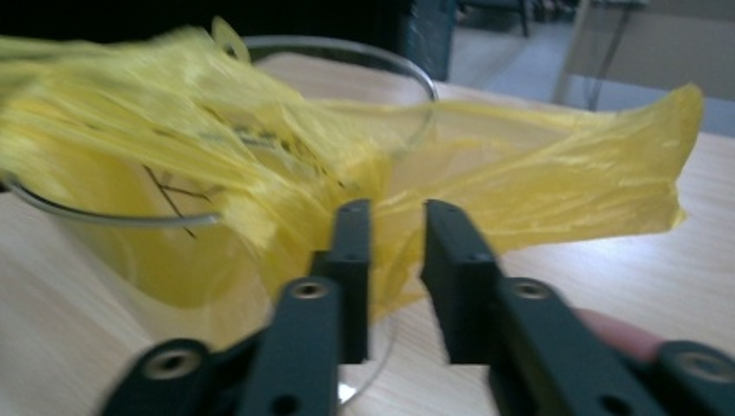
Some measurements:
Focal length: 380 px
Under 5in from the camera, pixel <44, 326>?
No.
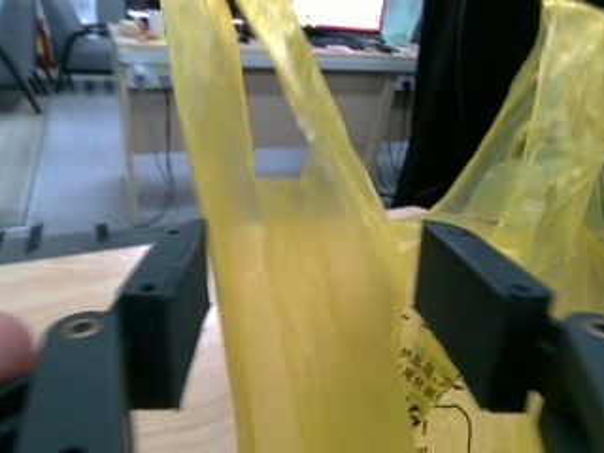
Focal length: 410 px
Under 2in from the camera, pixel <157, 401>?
No.
